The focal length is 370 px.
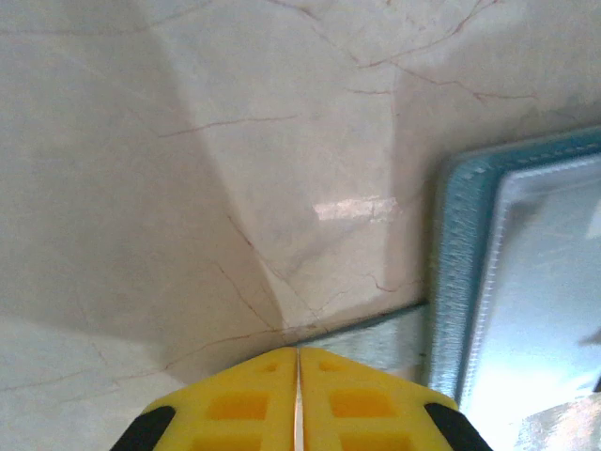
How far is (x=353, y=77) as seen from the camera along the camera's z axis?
0.216ft

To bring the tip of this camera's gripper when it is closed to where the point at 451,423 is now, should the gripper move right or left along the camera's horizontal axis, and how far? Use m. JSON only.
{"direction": "right", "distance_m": 0.024}

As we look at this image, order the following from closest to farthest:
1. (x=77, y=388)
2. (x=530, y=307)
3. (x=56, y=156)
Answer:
(x=56, y=156) < (x=77, y=388) < (x=530, y=307)

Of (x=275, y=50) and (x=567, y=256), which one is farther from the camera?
(x=567, y=256)

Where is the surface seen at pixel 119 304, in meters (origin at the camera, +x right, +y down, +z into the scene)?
(-0.036, 0.016, 0.074)

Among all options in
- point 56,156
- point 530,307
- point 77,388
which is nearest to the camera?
point 56,156

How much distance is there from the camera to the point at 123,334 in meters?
0.078

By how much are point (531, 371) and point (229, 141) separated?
4.89 inches

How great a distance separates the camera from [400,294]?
95 mm

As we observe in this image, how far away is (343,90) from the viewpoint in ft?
0.218

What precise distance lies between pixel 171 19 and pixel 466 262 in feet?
0.261

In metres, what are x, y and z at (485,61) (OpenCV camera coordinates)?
(0.037, -0.032, 0.071)

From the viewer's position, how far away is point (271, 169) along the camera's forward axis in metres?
0.070

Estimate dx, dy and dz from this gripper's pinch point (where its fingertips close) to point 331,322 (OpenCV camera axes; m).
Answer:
(0.008, -0.011, 0.000)

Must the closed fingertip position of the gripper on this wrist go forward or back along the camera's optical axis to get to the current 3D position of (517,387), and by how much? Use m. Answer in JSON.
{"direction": "forward", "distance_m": 0.033}

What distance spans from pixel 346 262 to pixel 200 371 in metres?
0.044

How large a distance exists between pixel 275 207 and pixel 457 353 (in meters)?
0.072

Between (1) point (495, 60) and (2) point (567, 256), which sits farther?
(2) point (567, 256)

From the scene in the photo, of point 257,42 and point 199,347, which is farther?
point 199,347

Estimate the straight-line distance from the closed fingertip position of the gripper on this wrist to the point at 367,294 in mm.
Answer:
25

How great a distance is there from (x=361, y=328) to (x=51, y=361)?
7.1 cm

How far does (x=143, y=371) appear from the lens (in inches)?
3.31

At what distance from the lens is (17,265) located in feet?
0.214

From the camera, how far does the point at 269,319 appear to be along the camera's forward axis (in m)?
0.087

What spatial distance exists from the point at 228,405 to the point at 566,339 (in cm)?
11.1

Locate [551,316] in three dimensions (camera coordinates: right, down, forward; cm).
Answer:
(7.6, 2.7, 10.8)

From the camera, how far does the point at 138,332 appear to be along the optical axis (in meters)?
0.079
